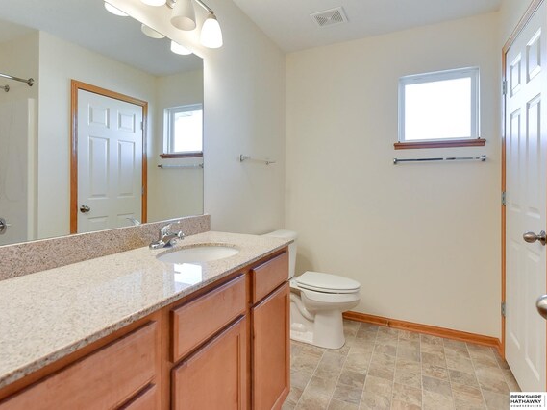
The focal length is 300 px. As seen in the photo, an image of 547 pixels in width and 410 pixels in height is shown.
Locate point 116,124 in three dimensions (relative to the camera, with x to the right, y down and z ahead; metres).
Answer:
(-0.71, -0.37, 1.35)

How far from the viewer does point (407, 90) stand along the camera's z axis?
2.45 metres

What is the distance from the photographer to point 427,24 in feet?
7.49

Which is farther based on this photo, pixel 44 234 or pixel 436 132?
pixel 436 132

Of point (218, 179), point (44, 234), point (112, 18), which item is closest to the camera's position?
point (44, 234)

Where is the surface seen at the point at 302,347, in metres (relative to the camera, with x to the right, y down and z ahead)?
(0.21, 1.04, 2.17)

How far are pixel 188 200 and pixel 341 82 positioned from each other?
1.73 meters

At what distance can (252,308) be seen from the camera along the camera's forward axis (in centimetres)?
120

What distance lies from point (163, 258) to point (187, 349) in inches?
20.3

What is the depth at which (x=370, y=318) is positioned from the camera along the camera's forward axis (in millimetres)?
2539

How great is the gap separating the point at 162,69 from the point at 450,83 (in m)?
2.11

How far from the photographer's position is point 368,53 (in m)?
2.49

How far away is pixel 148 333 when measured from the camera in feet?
2.37

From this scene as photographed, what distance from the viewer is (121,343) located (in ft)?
2.14

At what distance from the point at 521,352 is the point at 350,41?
2478 millimetres

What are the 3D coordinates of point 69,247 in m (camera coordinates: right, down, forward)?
(-0.74, 0.15, 1.07)

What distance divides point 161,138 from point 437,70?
6.87 feet

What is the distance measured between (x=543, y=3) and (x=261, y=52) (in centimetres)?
172

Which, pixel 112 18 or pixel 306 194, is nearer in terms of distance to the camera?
pixel 112 18

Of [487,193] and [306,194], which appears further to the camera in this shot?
[306,194]

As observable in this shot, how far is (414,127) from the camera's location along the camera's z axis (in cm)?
242

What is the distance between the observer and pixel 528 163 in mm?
1538

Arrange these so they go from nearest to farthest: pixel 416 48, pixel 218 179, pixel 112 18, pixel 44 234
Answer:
pixel 44 234, pixel 112 18, pixel 218 179, pixel 416 48
